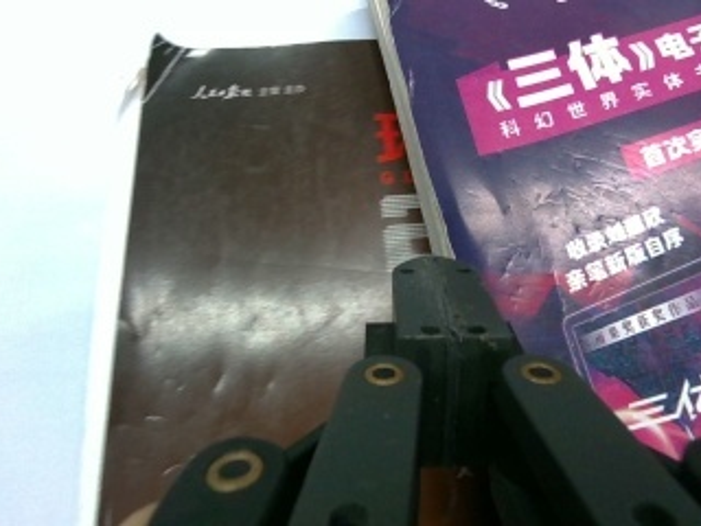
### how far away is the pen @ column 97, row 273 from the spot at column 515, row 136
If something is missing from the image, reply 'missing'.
missing

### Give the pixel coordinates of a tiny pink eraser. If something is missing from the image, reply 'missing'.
missing

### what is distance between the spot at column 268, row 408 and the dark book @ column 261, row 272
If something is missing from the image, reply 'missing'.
0.033 meters.

